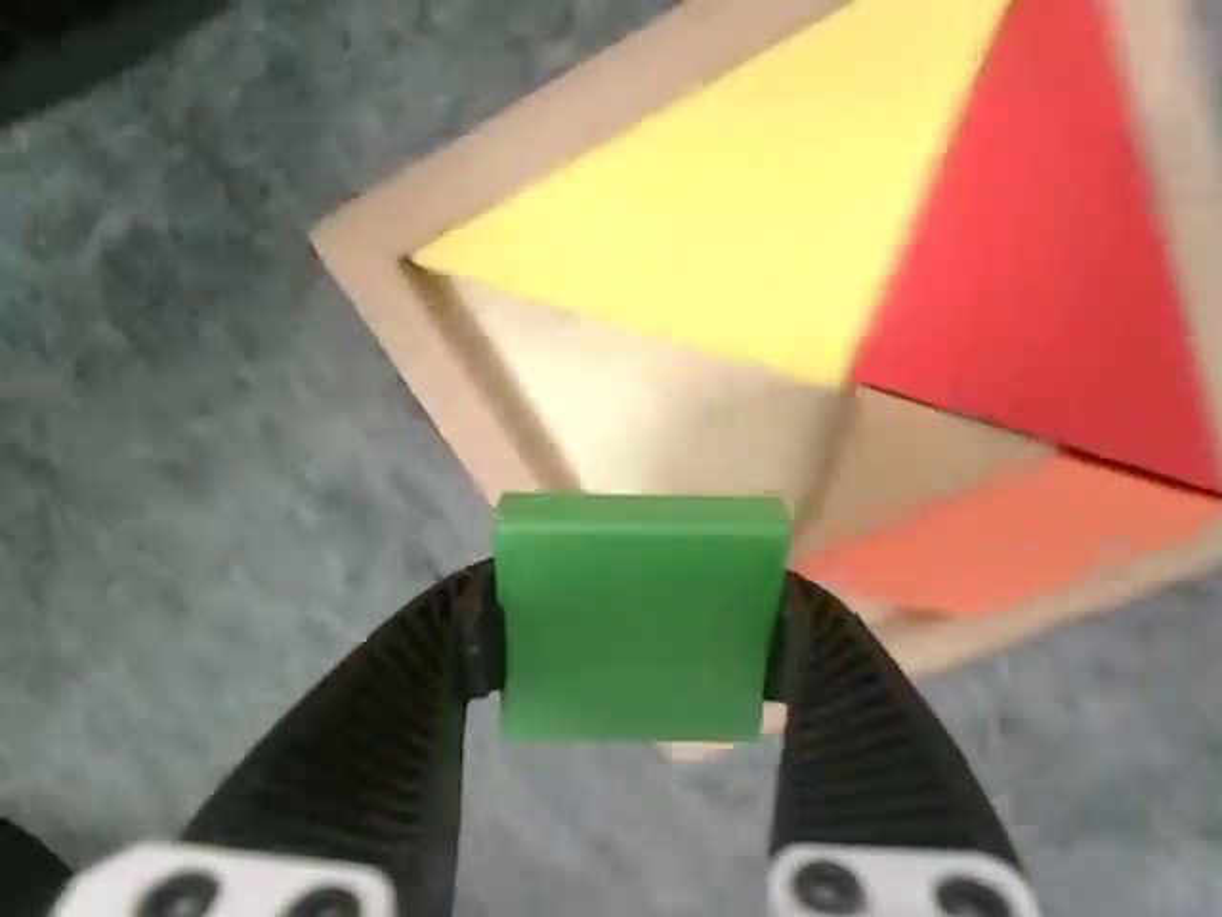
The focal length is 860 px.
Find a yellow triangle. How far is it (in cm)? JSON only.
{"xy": [736, 228], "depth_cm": 12.9}
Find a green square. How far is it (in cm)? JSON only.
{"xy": [638, 600], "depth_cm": 11.8}
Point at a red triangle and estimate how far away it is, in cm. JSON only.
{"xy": [1028, 319], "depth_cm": 13.2}
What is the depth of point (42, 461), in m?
0.159
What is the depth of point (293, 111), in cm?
13.1
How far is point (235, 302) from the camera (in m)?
0.145
